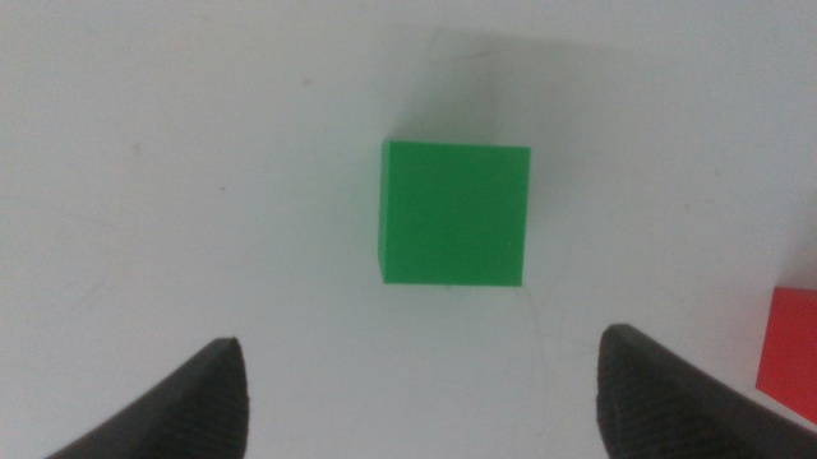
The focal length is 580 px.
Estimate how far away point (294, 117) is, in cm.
24.4
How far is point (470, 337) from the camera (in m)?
0.26
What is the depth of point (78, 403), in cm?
25.0
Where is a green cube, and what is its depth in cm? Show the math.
Pixel: (455, 213)
Opposite edges: (451, 285), (456, 144)
Span in pixels = sqrt((456 - 451)**2 + (285 - 144)**2) = 141 px
Physical span ~ 4.9 cm
Depth = focal length * physical span / span in pixels = 580 * 4.9 / 141 = 20.2 cm
